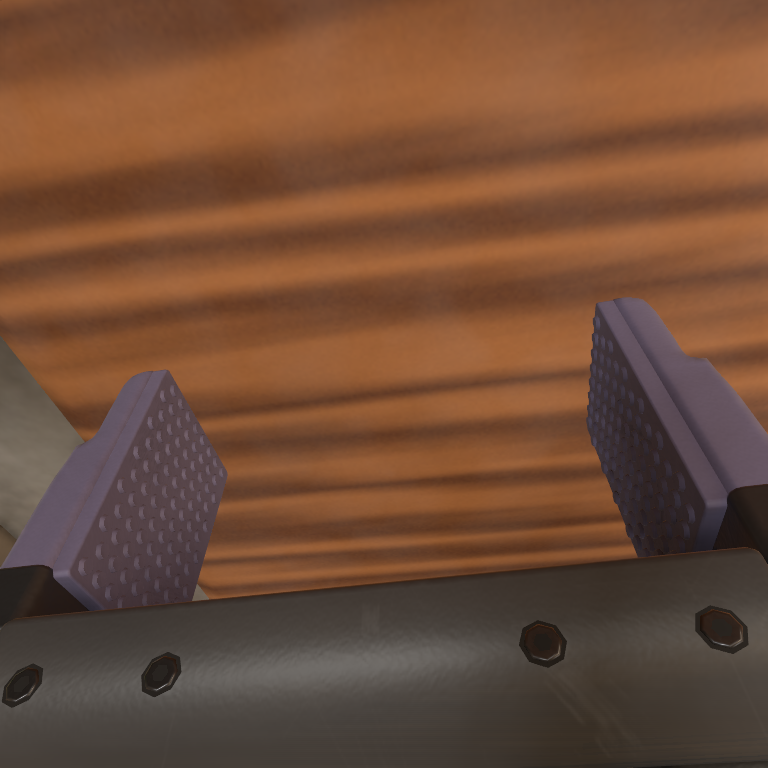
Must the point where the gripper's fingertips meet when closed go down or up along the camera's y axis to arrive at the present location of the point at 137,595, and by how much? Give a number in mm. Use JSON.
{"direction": "down", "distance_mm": 36}

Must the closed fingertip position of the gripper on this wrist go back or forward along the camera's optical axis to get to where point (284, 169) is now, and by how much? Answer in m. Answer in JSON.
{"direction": "forward", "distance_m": 0.079}

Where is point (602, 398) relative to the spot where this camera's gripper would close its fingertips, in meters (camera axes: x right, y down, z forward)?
(0.046, 0.000, -0.016)

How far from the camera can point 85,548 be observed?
0.297 ft

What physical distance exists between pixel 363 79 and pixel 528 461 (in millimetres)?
220

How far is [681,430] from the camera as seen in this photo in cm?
8.4

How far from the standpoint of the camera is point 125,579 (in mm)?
98

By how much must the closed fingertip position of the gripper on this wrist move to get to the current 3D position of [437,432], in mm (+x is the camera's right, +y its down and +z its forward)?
(29, 24, 173)

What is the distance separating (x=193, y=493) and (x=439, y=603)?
0.273 feet

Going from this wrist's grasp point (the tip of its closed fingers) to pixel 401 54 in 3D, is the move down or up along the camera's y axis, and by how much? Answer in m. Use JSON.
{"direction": "up", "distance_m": 0.115}

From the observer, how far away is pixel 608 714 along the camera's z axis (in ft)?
0.169

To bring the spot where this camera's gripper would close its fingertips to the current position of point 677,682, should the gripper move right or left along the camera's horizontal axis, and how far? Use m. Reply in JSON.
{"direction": "right", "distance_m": 0.028}

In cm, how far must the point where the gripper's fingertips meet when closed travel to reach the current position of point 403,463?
19.6

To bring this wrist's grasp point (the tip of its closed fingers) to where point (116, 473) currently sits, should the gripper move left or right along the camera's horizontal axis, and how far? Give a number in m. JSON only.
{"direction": "left", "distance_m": 0.050}

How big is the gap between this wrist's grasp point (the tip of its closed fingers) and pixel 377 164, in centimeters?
11.7

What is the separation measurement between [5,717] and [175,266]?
0.667 feet

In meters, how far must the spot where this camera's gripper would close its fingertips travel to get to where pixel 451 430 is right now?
0.178

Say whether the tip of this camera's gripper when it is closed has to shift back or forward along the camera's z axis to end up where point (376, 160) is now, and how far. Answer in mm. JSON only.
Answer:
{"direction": "forward", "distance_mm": 77}

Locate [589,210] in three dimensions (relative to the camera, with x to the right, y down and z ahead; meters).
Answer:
(0.083, -0.070, 0.220)

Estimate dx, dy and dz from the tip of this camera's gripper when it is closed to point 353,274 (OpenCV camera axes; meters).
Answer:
(-0.014, -0.052, 0.109)
